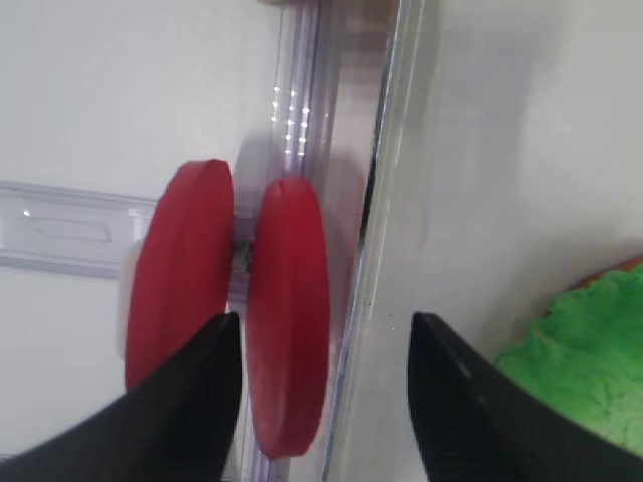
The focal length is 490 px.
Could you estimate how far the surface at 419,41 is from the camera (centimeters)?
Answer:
16.5 centimeters
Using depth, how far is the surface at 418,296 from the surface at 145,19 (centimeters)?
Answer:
14.0 centimeters
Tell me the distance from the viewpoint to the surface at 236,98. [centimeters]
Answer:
17.4 centimeters
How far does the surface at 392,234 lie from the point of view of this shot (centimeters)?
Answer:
18.4 centimeters
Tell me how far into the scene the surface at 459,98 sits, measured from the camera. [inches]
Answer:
6.7 inches
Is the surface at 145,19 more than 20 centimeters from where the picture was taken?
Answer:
no
